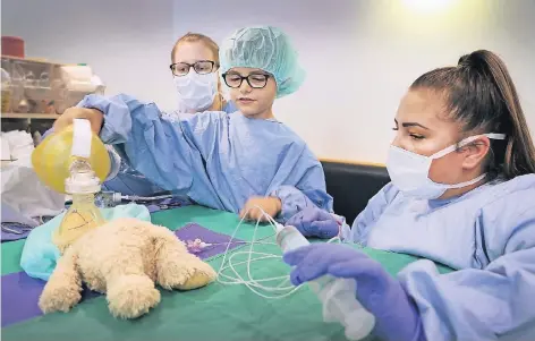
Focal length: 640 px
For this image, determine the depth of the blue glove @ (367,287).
786 mm
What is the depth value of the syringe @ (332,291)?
803 mm
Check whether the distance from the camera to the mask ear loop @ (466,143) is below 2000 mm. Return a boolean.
True
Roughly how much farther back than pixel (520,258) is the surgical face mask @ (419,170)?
232 mm
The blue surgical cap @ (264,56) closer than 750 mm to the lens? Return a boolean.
False
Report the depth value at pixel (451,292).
845 mm
